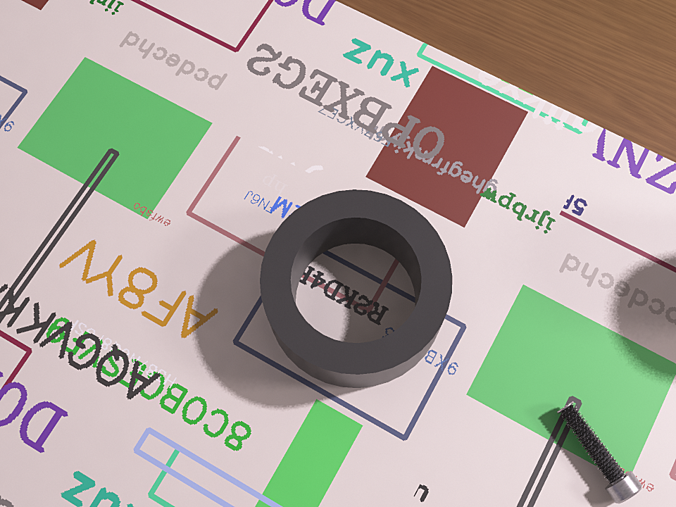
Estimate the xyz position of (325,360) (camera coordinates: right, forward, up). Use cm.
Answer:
(-0.7, 46.8, -6.0)

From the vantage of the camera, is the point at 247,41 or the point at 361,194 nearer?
the point at 361,194

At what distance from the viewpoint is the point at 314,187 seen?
0.55 metres

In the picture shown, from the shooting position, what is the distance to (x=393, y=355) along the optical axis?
1.537 feet

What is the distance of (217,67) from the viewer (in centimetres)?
58.2

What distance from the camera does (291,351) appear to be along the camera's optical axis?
0.47m

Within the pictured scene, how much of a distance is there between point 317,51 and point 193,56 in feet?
0.29

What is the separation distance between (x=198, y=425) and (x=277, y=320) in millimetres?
88

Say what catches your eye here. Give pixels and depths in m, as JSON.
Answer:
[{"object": "bolt", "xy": [602, 457], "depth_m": 0.483}]

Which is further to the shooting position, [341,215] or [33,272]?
[33,272]

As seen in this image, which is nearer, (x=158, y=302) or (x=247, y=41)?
(x=158, y=302)

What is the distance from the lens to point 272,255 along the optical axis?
48.8 centimetres

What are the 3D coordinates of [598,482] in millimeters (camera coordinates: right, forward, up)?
(154, 492, -136)

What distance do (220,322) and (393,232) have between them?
0.409 feet

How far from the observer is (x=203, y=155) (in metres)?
0.56

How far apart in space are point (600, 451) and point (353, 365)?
154 millimetres

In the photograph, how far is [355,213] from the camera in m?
0.50

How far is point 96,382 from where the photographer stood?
51.4cm
